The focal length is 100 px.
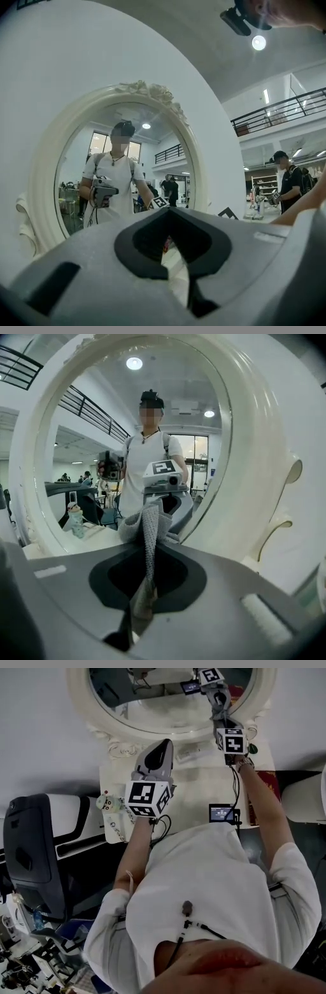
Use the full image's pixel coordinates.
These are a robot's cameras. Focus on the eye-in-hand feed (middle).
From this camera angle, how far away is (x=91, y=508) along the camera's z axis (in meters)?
0.892

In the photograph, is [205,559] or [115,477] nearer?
[205,559]

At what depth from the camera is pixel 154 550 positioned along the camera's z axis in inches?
3.58

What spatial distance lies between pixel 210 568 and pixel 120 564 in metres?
0.065

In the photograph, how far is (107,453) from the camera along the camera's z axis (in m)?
0.460

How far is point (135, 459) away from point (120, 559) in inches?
25.29

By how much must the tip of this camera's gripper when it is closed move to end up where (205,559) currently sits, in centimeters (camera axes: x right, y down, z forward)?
(5.3, 0.0, -4.0)

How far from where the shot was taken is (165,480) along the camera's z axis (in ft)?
0.663

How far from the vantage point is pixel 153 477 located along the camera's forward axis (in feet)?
0.653

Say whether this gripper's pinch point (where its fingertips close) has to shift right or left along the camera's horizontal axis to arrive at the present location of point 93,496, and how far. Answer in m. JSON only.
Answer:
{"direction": "left", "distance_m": 0.744}

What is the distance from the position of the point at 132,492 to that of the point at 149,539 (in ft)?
1.856

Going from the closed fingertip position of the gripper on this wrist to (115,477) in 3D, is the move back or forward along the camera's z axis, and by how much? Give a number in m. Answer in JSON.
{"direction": "forward", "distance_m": 0.441}

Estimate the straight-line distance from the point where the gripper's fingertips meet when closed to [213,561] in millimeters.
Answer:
72

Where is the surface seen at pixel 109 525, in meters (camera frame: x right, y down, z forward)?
(-0.901, 0.506, 1.465)

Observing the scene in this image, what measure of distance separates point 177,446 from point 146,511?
0.647 m

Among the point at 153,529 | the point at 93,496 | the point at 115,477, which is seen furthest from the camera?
the point at 93,496

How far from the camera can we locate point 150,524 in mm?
95

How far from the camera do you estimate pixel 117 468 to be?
53.9cm

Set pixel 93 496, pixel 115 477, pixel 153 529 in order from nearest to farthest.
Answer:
pixel 153 529 → pixel 115 477 → pixel 93 496

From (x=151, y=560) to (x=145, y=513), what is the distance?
0.166ft

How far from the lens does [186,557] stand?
0.235 feet

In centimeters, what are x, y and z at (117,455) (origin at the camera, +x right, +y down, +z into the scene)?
(-28.3, -26.0, 53.3)

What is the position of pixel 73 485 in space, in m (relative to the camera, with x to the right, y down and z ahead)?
(-0.858, -0.111, 0.706)

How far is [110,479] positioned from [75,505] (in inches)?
10.54

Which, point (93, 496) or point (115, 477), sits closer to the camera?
point (115, 477)

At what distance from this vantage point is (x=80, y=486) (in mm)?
764

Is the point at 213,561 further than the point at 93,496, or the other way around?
the point at 93,496
